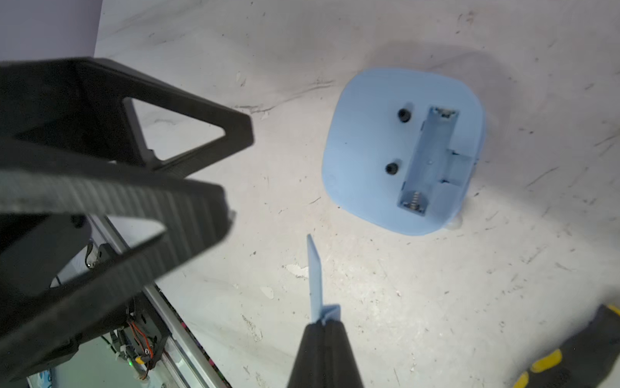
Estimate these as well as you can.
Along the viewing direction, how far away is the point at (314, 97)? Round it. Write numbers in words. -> nine inches
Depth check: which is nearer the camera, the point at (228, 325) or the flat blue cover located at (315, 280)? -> the flat blue cover located at (315, 280)
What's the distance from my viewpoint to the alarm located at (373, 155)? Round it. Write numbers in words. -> six inches
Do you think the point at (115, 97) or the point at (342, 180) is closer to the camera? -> the point at (115, 97)
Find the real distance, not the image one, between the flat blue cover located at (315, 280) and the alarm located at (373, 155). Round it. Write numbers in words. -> three inches
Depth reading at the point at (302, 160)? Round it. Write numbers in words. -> nine inches
